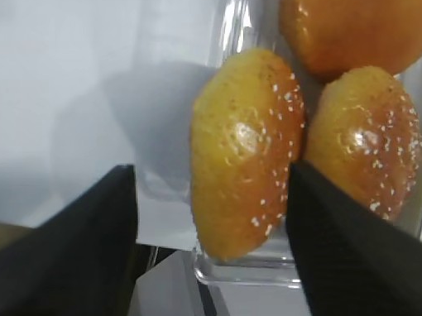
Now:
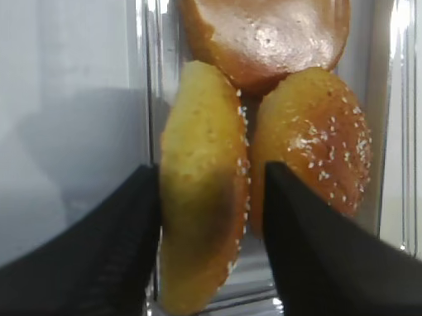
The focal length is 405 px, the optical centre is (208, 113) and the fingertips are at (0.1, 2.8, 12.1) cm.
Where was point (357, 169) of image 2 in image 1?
[407, 167]
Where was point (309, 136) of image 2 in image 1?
[368, 125]
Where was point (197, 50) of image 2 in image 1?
[286, 28]
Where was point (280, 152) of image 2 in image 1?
[338, 136]
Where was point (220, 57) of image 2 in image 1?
[304, 41]
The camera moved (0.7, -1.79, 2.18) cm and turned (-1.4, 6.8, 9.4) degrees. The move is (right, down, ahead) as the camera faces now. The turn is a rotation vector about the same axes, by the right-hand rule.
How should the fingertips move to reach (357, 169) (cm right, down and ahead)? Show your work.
Same point in image 1: (407, 167)
Lens distortion: small
With the camera's turn undone = (407, 167) rotated by (1.4, -6.8, -9.4) degrees = (355, 127)
Parallax in y = 127 - 169 = -42 px
Pixels from centre = 127 - 113 = 14 px
Depth = (focal length · move down - pixels from centre · move ahead) / parallax = (405 · (-1.79) - 14 · 2.18) / (-42) = (-724.95 - 30.52) / (-42) = -755.47 / (-42) = 18.0 cm
Right of the camera ≈ 6.5 cm
Down from the camera ≈ 2.4 cm
From the fingertips = (right, down, depth) - fingertips = (6.5, 2.4, 18.0) - (0.1, 2.8, 12.1) = (6.4, -0.4, 5.9) cm
Between the fingers? no
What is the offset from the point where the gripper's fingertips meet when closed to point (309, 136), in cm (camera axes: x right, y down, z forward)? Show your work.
Same point in image 1: (368, 125)
Lens distortion: small
With the camera's turn undone = (368, 125) rotated by (1.4, -6.8, -9.4) degrees = (314, 93)
Parallax in y = 93 - 136 = -43 px
Pixels from centre = 93 - 113 = -20 px
Depth = (focal length · move down - pixels from centre · move ahead) / parallax = (405 · (-1.79) - (-20) · 2.18) / (-43) = (-724.95 - (-43.6)) / (-43) = -681.35 / (-43) = 15.8 cm
Right of the camera = (x - centre x) · depth / focal length = (309 - 208) · 15.8 / 405 = 3.9 cm
Down from the camera = (y - centre y) · depth / focal length = (136 - 113) · 15.8 / 405 = 0.9 cm
From the fingertips = (right, down, depth) - fingertips = (3.9, 0.9, 15.8) - (0.1, 2.8, 12.1) = (3.8, -1.9, 3.7) cm
Between the fingers? no
